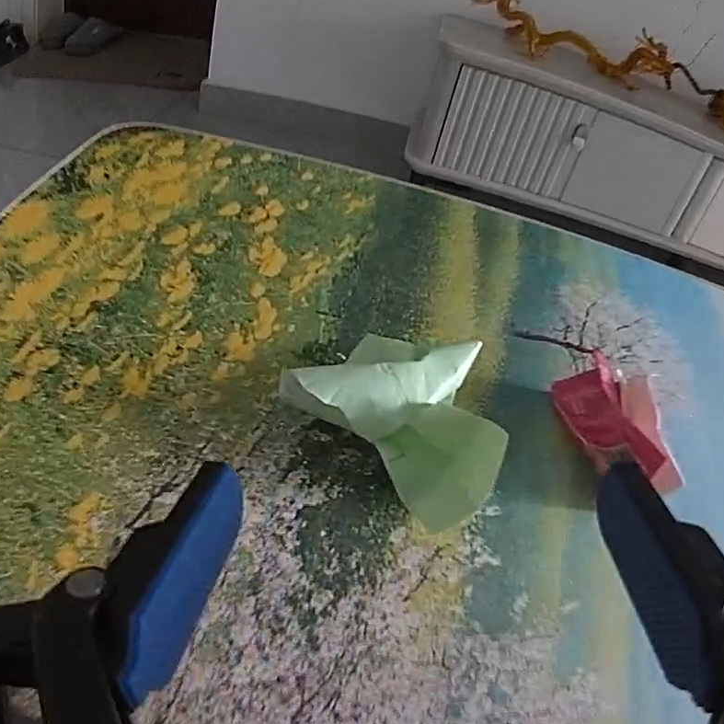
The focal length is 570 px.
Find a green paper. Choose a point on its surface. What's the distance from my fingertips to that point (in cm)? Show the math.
Where the fingertips would meet: pixel (419, 462), depth ≈ 13.1 cm
Green paper: pixel (390, 395), depth ≈ 21.2 cm
Ahead = object depth - fingertip depth = 21.2 - 13.1 = 8.1 cm
Right of the fingertips ≈ -1.1 cm
Down from the fingertips ≈ -0.5 cm
Straight-line distance = sqrt(ahead^2 + right^2 + down^2) = sqrt(8.1^2 + (-1.1)^2 + (-0.5)^2) = 8.2 cm
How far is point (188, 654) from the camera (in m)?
0.153
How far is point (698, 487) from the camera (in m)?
0.263
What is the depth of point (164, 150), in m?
0.376
